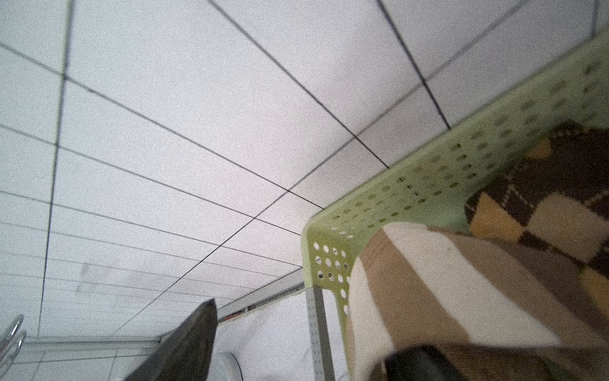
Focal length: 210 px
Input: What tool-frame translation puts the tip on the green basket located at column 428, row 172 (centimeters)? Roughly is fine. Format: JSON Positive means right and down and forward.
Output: {"right_cm": 12, "down_cm": -2, "forward_cm": 11}
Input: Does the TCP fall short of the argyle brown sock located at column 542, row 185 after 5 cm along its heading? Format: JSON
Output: {"value": true}
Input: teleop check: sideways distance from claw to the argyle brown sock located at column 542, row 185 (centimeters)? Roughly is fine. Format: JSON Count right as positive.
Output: {"right_cm": 17}
